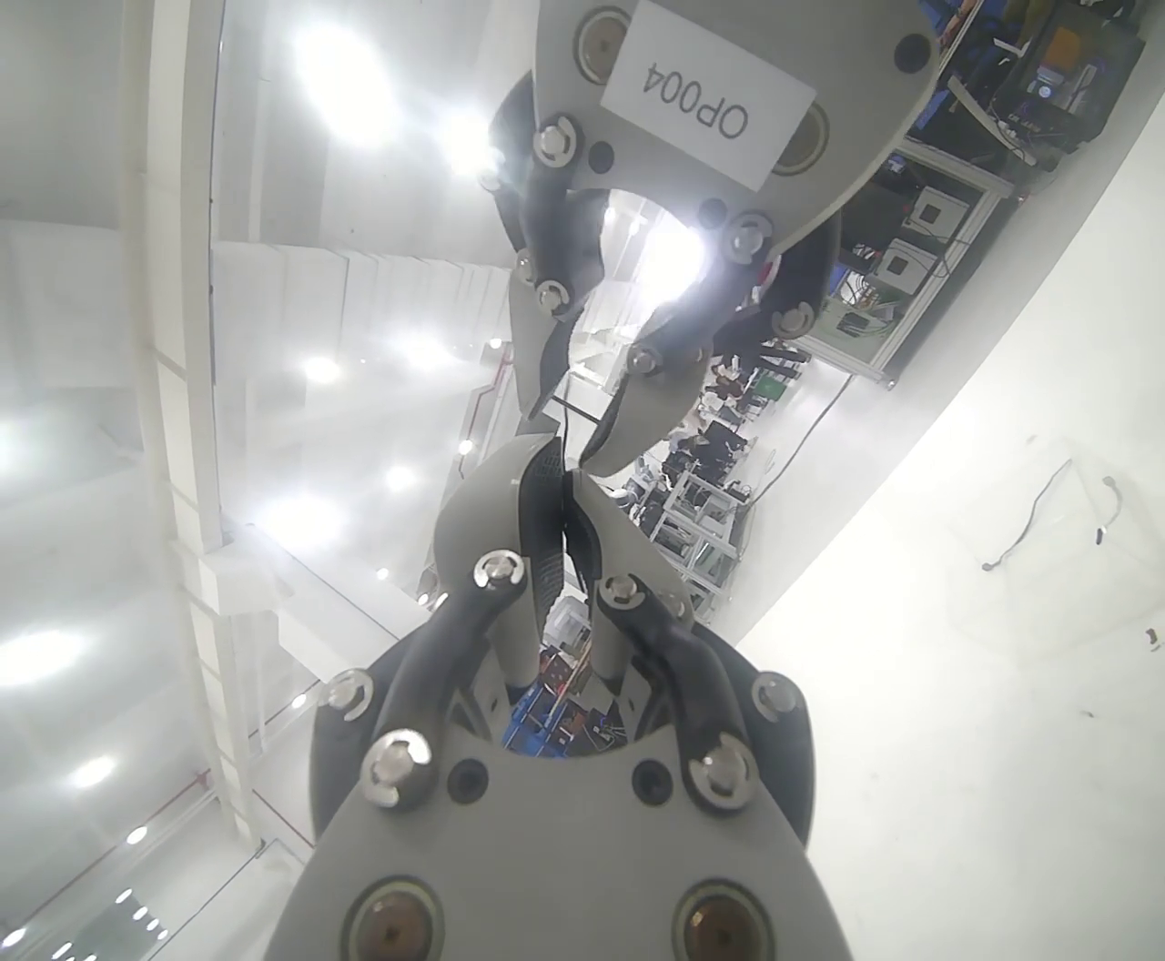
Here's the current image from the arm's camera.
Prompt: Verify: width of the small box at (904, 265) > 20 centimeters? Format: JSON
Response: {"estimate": true}

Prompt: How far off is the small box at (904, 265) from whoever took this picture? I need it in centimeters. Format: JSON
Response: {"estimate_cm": 244.0}

